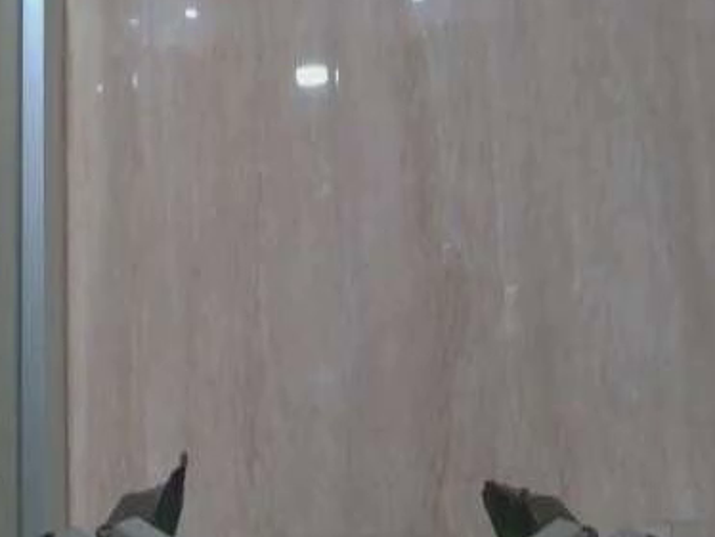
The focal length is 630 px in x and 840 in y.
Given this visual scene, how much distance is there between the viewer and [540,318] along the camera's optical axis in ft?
1.698

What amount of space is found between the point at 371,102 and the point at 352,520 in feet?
0.854

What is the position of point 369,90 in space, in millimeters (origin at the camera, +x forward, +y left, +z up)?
(531, -8, 112)

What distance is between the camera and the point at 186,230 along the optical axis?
0.507 meters

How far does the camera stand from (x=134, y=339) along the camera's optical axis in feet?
1.632

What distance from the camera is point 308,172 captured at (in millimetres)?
523

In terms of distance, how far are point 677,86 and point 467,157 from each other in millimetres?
184

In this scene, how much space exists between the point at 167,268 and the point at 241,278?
6.2cm

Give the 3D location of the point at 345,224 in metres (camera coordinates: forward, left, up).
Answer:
(0.521, 0.012, 0.027)

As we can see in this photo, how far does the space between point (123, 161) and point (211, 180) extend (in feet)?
0.239

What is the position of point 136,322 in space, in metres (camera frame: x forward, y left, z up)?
(0.499, 0.184, -0.033)

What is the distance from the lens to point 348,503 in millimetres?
493

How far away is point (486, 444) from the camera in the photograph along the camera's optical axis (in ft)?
1.650

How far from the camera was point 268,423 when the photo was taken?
0.500m

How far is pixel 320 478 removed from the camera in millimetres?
496

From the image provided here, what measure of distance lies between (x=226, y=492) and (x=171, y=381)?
0.082 meters

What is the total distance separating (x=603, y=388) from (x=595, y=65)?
20.4cm

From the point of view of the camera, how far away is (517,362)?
51.2 centimetres
